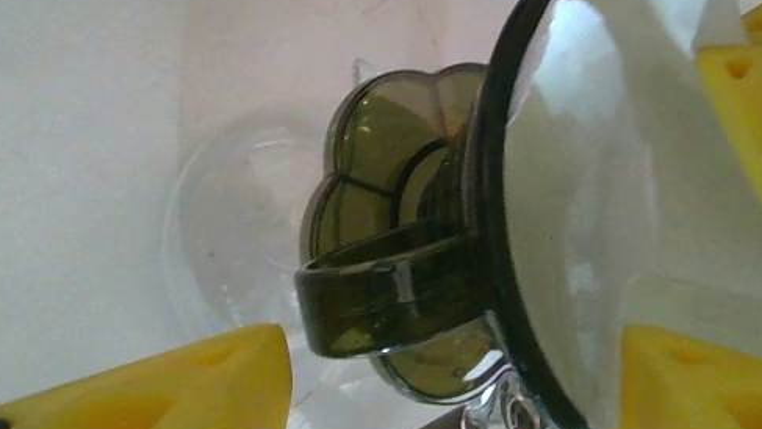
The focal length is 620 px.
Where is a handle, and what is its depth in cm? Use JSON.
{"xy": [385, 292], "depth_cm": 9.3}
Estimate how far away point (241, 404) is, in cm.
7.5
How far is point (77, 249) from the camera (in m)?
0.216
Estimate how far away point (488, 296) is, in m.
0.093
